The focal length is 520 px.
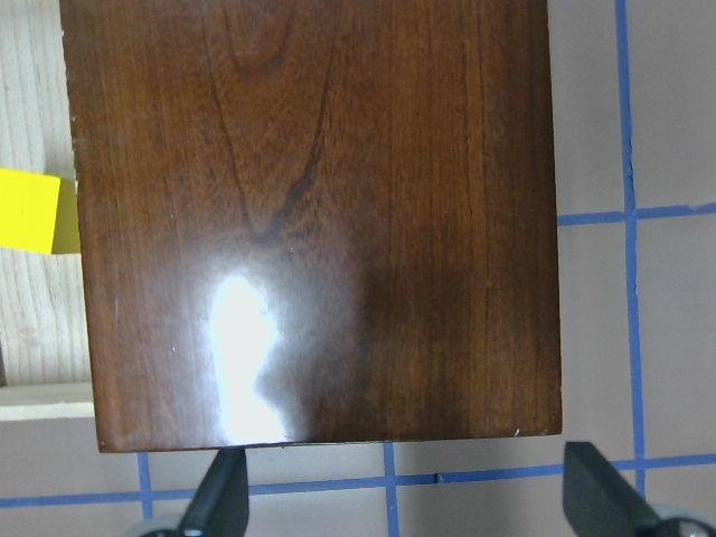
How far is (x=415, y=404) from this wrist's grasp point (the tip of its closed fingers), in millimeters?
128

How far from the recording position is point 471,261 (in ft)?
0.92

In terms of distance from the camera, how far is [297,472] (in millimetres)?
510

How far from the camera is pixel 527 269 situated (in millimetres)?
279

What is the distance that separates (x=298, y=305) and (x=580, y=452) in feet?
0.58

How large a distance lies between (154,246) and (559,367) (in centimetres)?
23.1

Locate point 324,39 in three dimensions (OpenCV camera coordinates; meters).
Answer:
(-0.020, -0.120, 0.272)

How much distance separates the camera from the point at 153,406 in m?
0.29

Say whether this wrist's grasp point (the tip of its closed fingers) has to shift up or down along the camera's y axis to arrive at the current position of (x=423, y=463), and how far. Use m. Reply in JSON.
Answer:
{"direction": "down", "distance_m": 0.134}

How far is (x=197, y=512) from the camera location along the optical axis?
0.370ft

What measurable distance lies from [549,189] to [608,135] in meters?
0.27

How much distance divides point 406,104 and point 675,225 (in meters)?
0.35

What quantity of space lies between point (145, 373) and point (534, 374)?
21.4 centimetres

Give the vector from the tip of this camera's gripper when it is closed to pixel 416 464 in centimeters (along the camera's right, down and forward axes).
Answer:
(4.1, 13.5, 34.8)

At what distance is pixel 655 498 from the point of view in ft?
1.68

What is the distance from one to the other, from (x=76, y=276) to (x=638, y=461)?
54.0cm

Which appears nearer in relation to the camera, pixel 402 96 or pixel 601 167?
pixel 402 96

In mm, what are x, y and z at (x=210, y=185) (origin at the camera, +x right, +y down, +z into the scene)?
(-82, -44, 279)

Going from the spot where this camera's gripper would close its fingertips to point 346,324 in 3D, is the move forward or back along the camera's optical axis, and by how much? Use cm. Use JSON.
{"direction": "forward", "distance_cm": 12.3}

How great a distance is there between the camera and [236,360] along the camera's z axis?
285mm

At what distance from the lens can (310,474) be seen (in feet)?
1.67

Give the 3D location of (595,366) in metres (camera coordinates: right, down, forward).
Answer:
(0.227, 0.096, 0.504)

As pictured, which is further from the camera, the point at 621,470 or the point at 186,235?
the point at 621,470

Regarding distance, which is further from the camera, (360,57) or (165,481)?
(165,481)

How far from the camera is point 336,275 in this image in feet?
0.92
